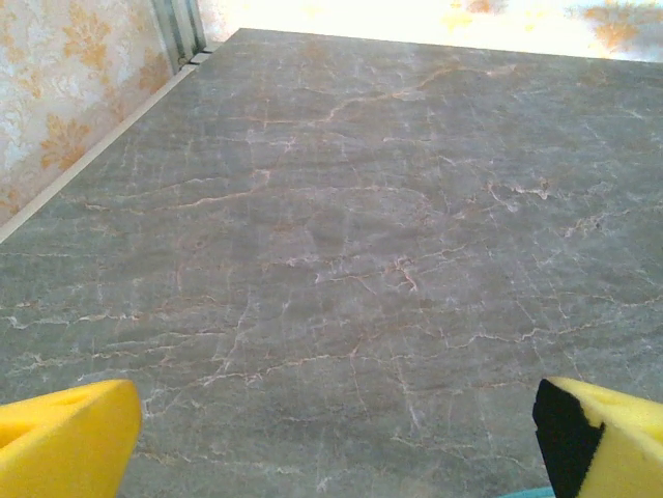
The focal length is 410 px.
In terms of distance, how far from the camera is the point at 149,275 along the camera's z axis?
0.689 ft

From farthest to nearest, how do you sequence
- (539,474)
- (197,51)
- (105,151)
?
1. (197,51)
2. (105,151)
3. (539,474)

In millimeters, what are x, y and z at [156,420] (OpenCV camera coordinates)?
(-67, 68, 160)

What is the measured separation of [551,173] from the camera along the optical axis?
260 millimetres

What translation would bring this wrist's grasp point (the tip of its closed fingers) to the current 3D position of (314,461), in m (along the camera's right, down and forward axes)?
(-0.006, 0.043, 0.056)

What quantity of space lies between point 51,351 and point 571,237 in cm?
26.7

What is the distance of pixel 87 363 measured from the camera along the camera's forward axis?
17.7cm

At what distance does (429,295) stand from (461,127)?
15.9 cm

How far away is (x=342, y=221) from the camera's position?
0.23 meters

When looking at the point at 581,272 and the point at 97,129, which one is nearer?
the point at 581,272

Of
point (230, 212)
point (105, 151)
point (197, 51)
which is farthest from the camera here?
point (197, 51)

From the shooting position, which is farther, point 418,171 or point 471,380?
point 418,171

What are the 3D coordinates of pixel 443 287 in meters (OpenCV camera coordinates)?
(0.058, 0.019, 0.201)

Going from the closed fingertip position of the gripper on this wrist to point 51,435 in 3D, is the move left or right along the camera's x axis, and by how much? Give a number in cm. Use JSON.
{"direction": "left", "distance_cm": 4.9}

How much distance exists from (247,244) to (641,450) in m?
0.19

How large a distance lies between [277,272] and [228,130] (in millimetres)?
144

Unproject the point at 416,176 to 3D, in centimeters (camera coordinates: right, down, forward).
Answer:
(5.8, -4.7, 26.1)

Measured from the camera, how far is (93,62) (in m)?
0.36

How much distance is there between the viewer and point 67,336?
187mm

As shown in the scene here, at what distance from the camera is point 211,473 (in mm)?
147

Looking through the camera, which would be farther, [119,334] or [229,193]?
[229,193]

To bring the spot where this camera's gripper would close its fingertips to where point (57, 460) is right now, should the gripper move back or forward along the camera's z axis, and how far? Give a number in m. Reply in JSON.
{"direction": "back", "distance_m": 0.022}

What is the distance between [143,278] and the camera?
209 mm

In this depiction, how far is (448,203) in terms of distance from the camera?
0.795ft

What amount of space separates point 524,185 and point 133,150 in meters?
0.27

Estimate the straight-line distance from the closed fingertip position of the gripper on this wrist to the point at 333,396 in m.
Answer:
0.08

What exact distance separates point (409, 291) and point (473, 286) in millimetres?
32
